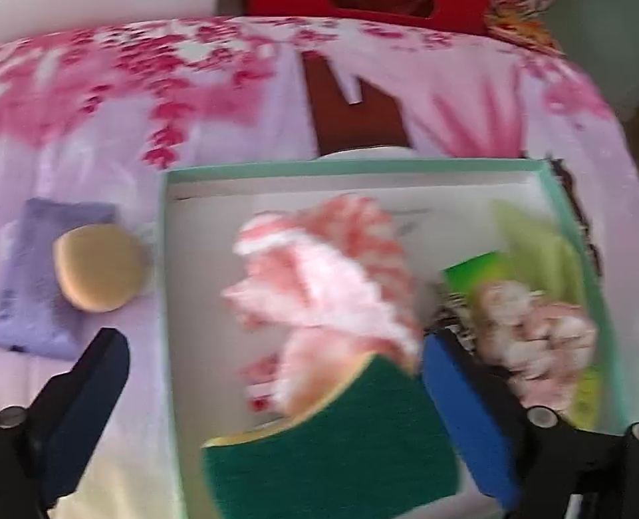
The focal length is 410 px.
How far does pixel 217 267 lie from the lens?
0.230 m

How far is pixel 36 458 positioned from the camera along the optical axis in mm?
58

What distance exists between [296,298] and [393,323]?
5.5 cm

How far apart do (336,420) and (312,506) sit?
0.123 feet

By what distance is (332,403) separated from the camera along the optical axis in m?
0.153

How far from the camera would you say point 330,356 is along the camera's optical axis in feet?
0.615

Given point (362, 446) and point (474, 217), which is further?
point (474, 217)

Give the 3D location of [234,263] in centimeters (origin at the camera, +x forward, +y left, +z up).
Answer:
(23.4, 4.9, -0.2)

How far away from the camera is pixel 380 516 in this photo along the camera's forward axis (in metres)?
0.144

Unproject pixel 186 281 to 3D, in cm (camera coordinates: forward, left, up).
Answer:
(22.3, 7.5, -1.3)

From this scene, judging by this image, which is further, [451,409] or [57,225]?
[57,225]

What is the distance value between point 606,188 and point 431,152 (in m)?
0.214

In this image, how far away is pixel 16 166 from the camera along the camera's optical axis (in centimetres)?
22.4

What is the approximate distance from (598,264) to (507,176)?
0.387 ft

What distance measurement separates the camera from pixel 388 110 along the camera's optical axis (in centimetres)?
31.5

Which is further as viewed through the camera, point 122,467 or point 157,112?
point 157,112

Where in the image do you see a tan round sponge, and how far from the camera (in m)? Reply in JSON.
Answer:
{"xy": [102, 265], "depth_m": 0.195}

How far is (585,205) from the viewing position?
32.4 centimetres

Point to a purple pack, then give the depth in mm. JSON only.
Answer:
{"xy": [42, 285], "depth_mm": 180}
